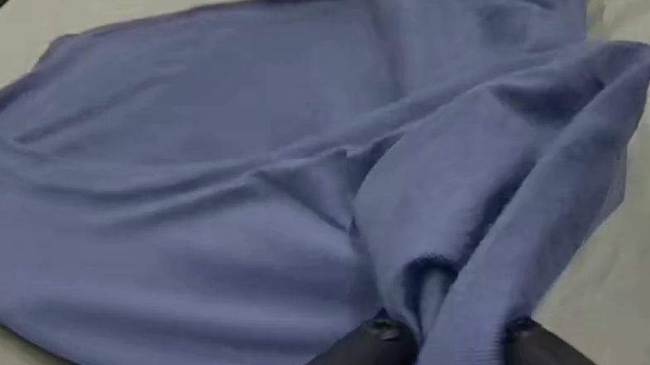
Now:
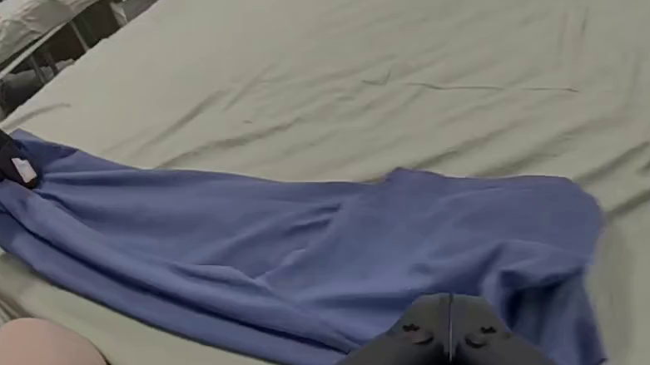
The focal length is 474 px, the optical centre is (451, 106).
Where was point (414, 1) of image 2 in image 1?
out of view
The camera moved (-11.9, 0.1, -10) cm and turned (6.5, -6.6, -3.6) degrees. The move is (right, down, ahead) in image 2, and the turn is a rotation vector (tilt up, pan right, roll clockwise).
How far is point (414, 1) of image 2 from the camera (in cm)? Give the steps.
Match in image 1: out of view, so can't triangulate
Depth by eye ≈ 72.0 cm
